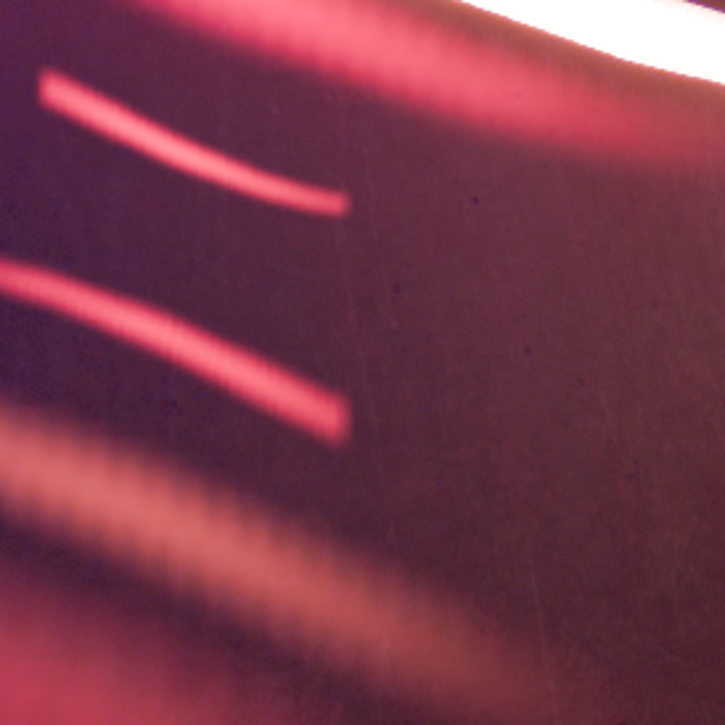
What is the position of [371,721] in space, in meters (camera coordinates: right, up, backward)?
(-0.02, -1.56, -4.17)

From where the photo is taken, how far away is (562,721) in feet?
16.7

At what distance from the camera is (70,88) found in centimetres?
332

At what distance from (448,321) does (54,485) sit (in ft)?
8.40

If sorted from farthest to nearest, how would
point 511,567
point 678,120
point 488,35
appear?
point 678,120 > point 488,35 > point 511,567

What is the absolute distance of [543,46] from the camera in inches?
237

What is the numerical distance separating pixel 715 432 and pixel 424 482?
2954 mm

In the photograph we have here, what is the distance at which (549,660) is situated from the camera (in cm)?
509

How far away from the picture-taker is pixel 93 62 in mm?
3435

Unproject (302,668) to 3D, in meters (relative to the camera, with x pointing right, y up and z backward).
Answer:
(-0.30, -1.29, -3.93)

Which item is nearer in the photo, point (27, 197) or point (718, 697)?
point (27, 197)

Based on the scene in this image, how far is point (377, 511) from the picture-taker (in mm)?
4369

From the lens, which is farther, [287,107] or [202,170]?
[287,107]

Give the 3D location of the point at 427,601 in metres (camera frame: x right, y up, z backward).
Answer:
(0.25, -1.12, -4.52)

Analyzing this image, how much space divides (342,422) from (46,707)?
1877 mm

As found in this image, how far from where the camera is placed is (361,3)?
15.7ft

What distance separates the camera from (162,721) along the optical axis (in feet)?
11.0

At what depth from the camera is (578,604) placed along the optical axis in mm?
5350

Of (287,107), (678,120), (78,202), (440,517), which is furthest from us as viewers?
(678,120)

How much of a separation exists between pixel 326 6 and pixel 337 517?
8.95 ft

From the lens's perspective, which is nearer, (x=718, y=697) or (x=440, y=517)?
(x=440, y=517)

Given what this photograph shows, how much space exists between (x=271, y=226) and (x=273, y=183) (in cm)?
23

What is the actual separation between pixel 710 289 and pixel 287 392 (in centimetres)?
418
